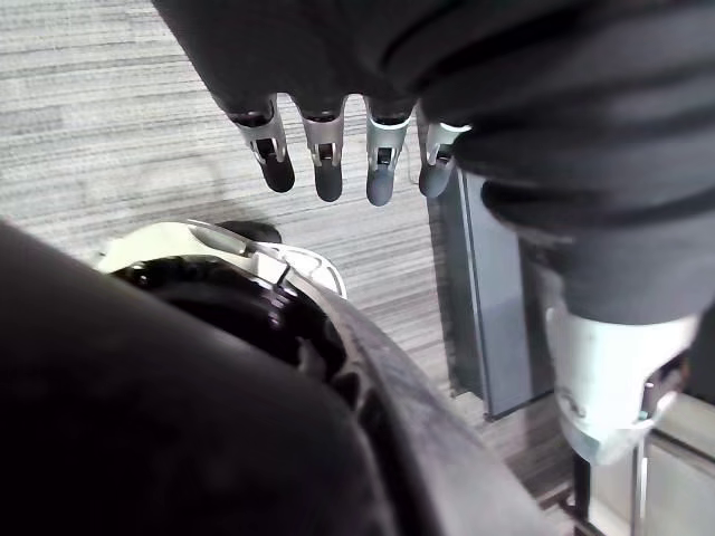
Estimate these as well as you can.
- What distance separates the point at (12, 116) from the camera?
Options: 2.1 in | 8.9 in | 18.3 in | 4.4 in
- 18.3 in
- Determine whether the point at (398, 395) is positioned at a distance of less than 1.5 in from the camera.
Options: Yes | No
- No
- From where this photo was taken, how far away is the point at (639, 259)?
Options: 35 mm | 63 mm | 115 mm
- 63 mm
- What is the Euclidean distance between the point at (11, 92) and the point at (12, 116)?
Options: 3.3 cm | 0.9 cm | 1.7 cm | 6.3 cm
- 3.3 cm
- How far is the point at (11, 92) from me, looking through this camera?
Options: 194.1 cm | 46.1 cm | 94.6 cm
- 46.1 cm
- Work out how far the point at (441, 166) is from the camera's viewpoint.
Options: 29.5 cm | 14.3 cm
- 14.3 cm
